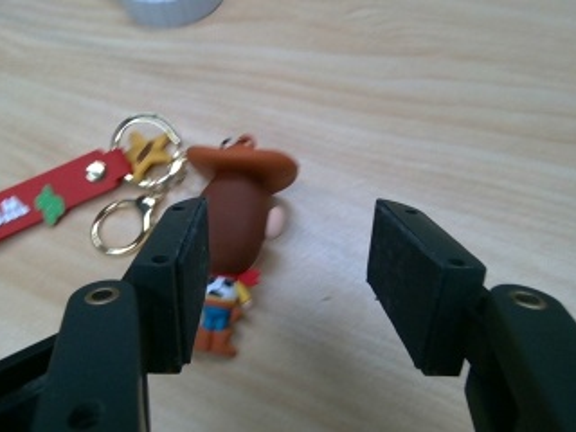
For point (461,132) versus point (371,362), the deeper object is point (461,132).
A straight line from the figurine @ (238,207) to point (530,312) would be 9cm long.
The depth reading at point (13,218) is 14cm.
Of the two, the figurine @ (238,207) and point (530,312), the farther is the figurine @ (238,207).
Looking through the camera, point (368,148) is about 17cm away.
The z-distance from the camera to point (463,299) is 7cm.
